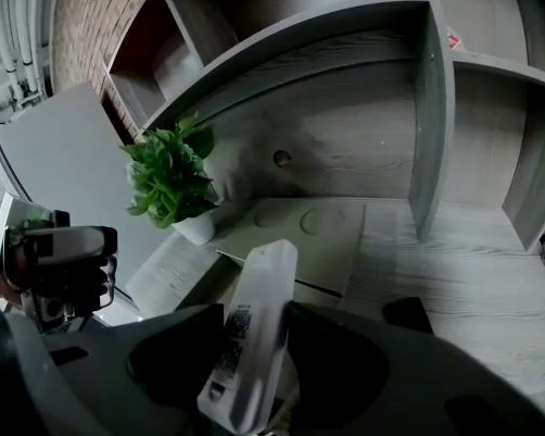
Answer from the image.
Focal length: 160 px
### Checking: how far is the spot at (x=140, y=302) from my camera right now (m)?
0.310 m, roughly.

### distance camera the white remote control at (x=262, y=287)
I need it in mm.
About 99 mm.

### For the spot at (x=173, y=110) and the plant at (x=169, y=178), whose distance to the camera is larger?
The farther one is the spot at (x=173, y=110).

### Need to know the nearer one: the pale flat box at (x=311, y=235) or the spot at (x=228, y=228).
That's the pale flat box at (x=311, y=235).

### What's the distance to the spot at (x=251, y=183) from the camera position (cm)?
The spot at (x=251, y=183) sits about 51.3 cm away.

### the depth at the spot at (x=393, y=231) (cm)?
Maybe 28.0 cm.

